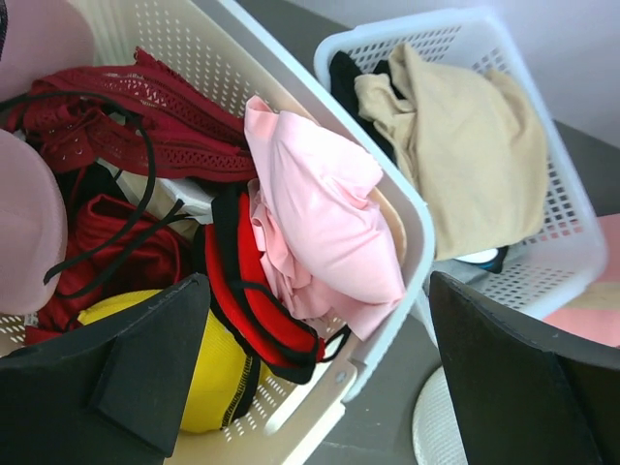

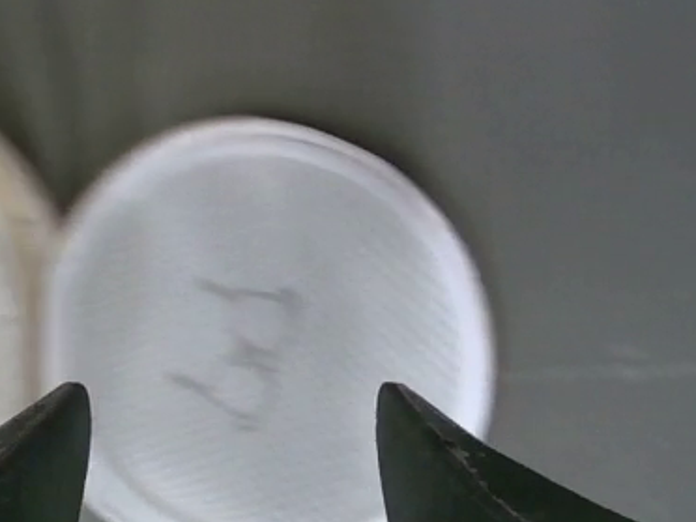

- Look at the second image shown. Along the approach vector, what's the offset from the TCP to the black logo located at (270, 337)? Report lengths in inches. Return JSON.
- {"result_in": 3.0}
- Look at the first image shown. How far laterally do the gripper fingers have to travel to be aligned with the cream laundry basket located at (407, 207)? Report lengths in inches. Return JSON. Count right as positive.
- {"right_in": 2.5}
